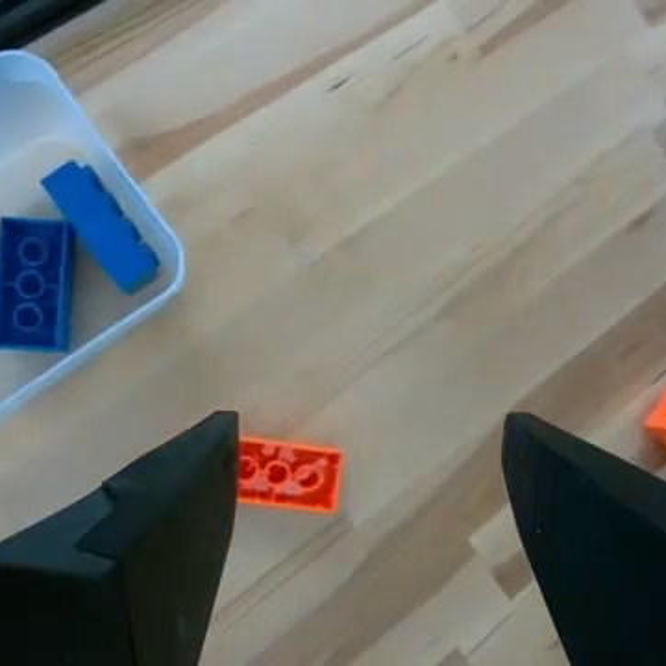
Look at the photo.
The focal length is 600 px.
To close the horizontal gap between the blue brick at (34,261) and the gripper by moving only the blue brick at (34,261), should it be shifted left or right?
Right.
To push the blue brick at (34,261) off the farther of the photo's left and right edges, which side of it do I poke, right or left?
Left.
